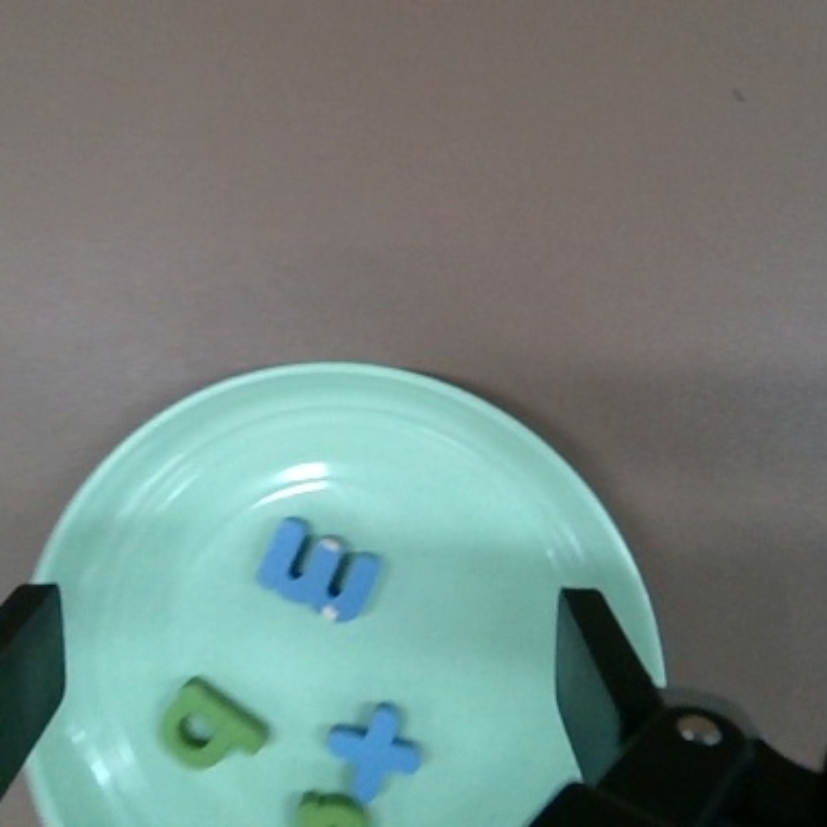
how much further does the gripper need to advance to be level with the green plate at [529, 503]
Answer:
around 10.3 cm
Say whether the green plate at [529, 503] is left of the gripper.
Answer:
no
